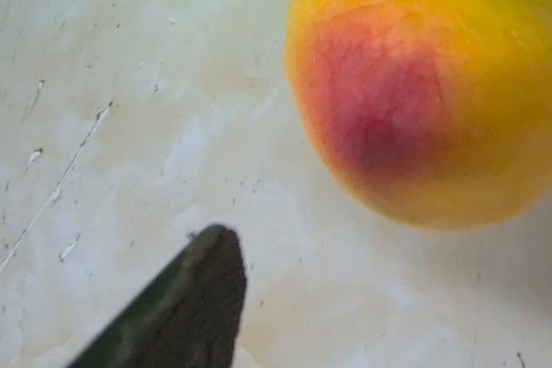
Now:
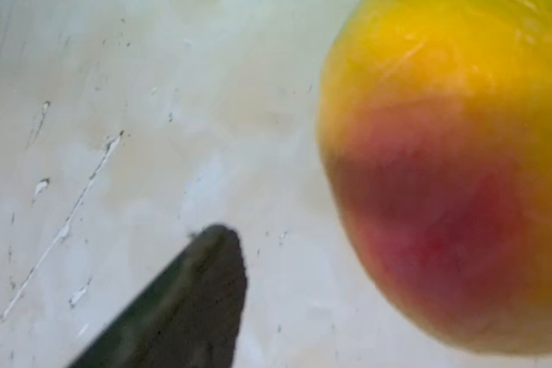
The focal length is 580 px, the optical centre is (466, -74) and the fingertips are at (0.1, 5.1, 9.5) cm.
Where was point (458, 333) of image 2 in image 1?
[396, 195]
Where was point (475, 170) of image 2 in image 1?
[409, 56]
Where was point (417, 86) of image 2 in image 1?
out of view
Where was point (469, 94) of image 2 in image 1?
out of view
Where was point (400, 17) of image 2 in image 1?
out of view
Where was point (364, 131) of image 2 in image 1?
[319, 37]
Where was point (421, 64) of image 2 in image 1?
out of view
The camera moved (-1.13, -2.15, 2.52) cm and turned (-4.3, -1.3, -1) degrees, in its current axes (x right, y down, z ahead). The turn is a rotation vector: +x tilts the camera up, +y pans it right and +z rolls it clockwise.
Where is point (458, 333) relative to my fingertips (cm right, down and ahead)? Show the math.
In image 1: (396, 195)
Lens distortion: small
Corrected for the turn = (396, 195) rotated by (4.3, 1.3, 1) degrees = (407, 142)
Parallax in y = 142 - 333 = -191 px
Pixels from centre = 142 - (-74) = 216 px
Depth = (focal length · move down - pixels from centre · move ahead) / parallax = (580 · (-2.15) - 216 · 2.52) / (-191) = (-1247 - 544.32) / (-191) = -1791.32 / (-191) = 9.4 cm
Right of the camera ≈ -0.1 cm
Down from the camera ≈ 6.1 cm
Offset = (right, down, depth) - fingertips = (-0.1, 6.1, 9.4) - (0.1, 5.1, 9.5) = (-0.2, 1.0, -0.1) cm
Between the fingers? yes
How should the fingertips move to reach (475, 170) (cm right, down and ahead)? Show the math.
In image 1: (409, 56)
Lens distortion: small
Corrected for the turn = (409, 56) rotated by (4.3, 1.3, 1) degrees = (421, 10)
Parallax in y = 10 - 170 = -160 px
Pixels from centre = 10 - (-74) = 84 px
Depth = (focal length · move down - pixels from centre · move ahead) / parallax = (580 · (-2.15) - 84 · 2.52) / (-160) = (-1247 - 211.68) / (-160) = -1458.68 / (-160) = 9.1 cm
Right of the camera ≈ 0.1 cm
Down from the camera ≈ 3.6 cm
Offset = (right, down, depth) - fingertips = (0.1, 3.6, 9.1) - (0.1, 5.1, 9.5) = (0.0, -1.5, -0.4) cm
Between the fingers? maybe
